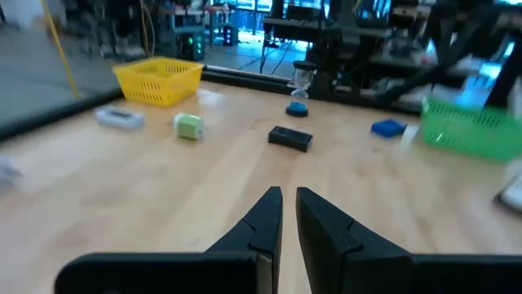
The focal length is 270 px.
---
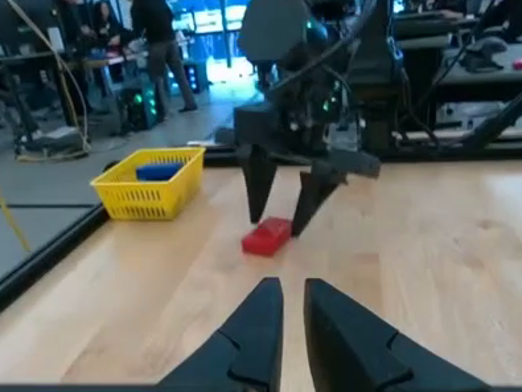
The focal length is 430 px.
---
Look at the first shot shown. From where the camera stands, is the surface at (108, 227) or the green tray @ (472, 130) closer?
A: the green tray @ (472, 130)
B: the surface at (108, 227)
B
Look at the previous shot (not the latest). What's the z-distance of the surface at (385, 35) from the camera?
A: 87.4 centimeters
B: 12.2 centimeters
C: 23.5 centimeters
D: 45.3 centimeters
A
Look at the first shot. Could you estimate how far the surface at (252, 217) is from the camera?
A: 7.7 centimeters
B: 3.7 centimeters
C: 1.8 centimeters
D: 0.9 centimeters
A
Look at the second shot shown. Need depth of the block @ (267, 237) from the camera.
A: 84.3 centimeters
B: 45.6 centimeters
B
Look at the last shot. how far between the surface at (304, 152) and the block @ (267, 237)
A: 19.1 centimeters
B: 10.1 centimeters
B
